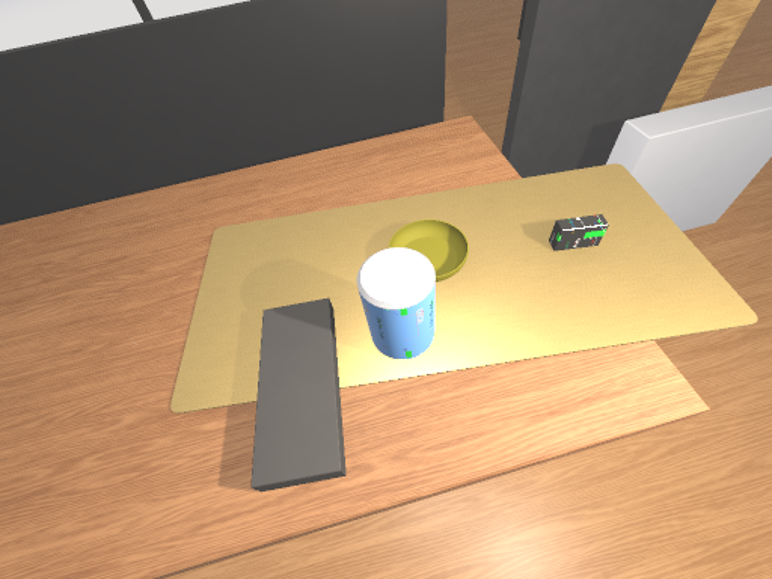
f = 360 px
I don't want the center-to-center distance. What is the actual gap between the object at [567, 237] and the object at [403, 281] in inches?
8

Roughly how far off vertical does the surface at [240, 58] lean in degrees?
0

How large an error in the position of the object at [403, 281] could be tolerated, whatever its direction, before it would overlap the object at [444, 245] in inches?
1

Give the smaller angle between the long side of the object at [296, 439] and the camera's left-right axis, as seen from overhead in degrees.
81

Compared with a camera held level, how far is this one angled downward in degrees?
53

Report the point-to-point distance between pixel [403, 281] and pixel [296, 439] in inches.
7

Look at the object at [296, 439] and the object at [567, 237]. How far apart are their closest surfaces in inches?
12

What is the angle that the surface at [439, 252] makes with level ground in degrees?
0

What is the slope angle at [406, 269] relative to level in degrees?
0

